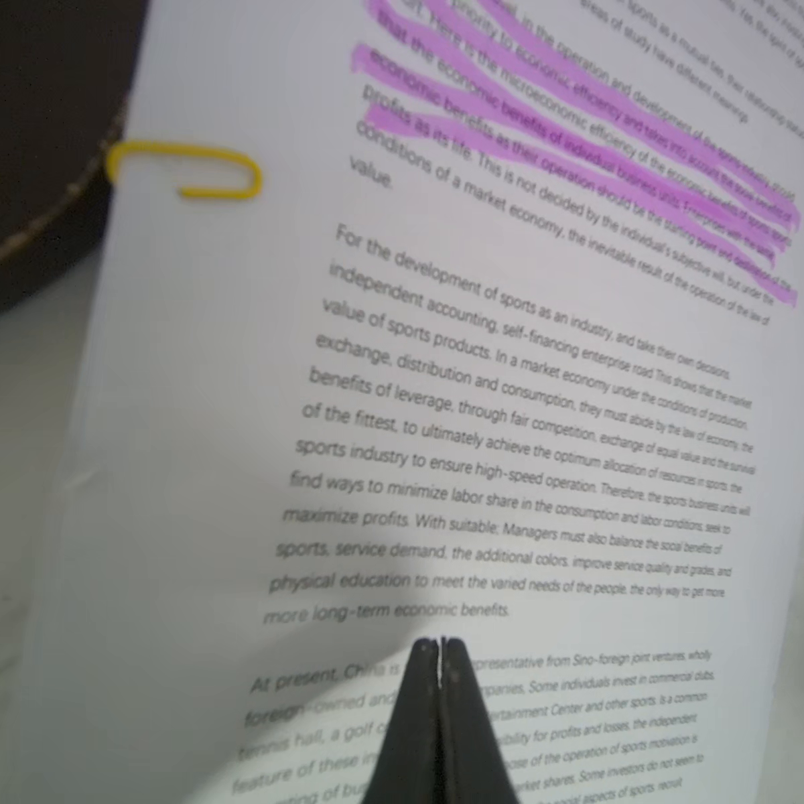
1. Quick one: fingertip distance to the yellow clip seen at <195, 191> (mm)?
94 millimetres
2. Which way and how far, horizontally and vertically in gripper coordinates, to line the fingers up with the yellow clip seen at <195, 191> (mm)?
39 millimetres left, 84 millimetres up
